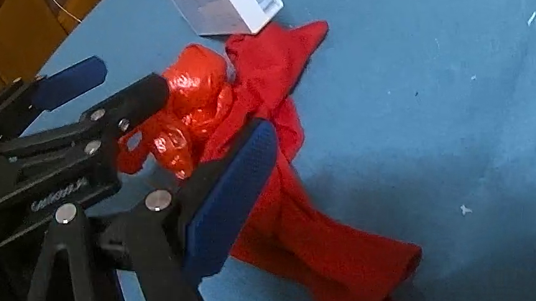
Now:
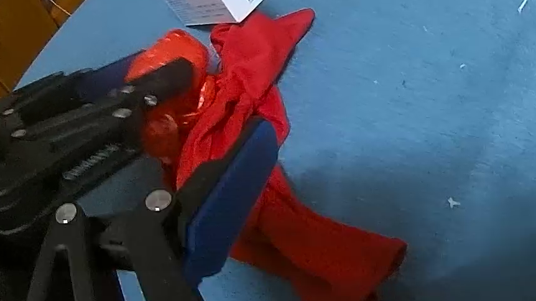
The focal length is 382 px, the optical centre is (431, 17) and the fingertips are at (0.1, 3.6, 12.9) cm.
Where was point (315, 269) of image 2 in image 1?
[334, 273]
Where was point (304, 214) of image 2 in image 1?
[319, 220]
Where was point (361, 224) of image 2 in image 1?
[376, 230]
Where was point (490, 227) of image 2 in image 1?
[499, 233]
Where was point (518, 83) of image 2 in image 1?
[527, 94]
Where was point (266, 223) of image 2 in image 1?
[282, 229]
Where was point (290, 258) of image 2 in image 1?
[307, 263]
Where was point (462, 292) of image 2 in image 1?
[473, 295]
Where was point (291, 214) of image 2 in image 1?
[306, 220]
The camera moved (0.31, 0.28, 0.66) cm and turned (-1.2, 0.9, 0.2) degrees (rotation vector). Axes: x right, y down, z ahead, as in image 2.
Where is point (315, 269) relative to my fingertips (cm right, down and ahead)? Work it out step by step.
Same point in image 1: (334, 273)
Lens distortion: too large to triangulate
Depth by eye ≈ 11.3 cm
Right of the camera ≈ -4.3 cm
Down from the camera ≈ 9.2 cm
Offset = (right, down, depth) - fingertips = (-4.3, 9.2, 11.3) - (0.1, 3.6, 12.9) = (-4.4, 5.6, -1.6) cm
If I closed now, would that point be between the fingertips? no
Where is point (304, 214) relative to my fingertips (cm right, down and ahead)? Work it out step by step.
Same point in image 1: (319, 220)
Lens distortion: too large to triangulate
Depth by eye ≈ 14.5 cm
Right of the camera ≈ -5.6 cm
Down from the camera ≈ 8.7 cm
Offset = (right, down, depth) - fingertips = (-5.6, 8.7, 14.5) - (0.1, 3.6, 12.9) = (-5.7, 5.1, 1.6) cm
If I closed now, would that point be between the fingertips? no
